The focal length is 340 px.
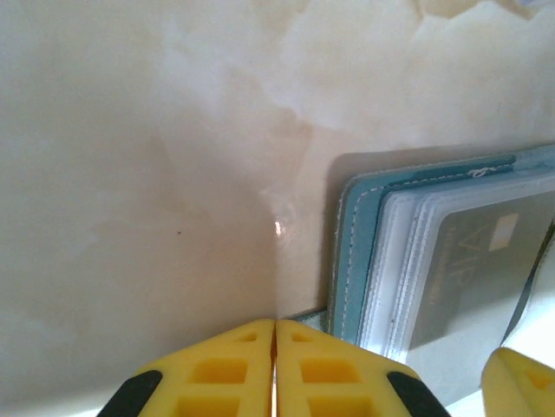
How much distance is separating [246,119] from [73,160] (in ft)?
0.107

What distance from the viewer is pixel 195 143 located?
0.067 metres

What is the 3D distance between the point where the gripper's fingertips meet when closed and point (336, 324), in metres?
0.018

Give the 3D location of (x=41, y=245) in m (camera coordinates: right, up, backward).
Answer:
(-0.043, -0.006, -0.063)

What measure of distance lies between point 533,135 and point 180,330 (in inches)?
4.62

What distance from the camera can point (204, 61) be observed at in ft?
0.201

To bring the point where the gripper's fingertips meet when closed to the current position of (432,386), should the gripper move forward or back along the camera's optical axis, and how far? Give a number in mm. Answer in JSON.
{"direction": "forward", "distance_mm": 26}

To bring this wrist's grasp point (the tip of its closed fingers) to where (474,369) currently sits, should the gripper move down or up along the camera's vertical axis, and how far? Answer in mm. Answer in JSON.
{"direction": "down", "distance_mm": 26}

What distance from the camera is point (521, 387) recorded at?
3.11 inches

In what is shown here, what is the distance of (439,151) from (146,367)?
88 mm

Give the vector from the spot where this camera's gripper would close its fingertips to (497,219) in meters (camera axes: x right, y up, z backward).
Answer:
(0.062, 0.032, 0.000)

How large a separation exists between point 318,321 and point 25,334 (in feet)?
0.231

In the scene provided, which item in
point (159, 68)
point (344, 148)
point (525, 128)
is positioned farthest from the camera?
point (525, 128)

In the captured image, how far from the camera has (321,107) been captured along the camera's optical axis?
74 mm

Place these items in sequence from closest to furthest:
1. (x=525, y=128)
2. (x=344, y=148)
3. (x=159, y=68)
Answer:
(x=159, y=68) < (x=344, y=148) < (x=525, y=128)

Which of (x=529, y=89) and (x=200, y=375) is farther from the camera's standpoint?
(x=529, y=89)

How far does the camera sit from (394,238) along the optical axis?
0.085 m

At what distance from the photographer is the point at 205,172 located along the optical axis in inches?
2.75

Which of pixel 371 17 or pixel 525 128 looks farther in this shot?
pixel 525 128

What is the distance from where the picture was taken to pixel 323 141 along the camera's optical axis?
7.7 cm

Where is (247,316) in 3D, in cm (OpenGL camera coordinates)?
(-0.6, -2.8, -9.0)

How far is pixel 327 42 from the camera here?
0.224ft

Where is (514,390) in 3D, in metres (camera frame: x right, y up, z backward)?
(0.057, -0.042, -0.080)

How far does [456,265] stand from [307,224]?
46 millimetres

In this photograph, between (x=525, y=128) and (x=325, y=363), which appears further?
(x=525, y=128)

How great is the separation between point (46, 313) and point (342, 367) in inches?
2.44

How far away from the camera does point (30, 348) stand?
0.232ft
